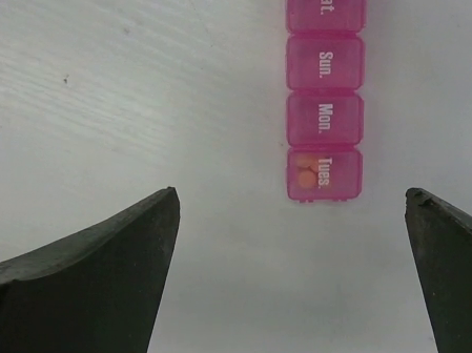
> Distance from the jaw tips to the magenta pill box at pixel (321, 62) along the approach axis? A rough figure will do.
about 8 cm
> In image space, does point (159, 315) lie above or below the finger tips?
below
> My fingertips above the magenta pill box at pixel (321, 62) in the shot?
no
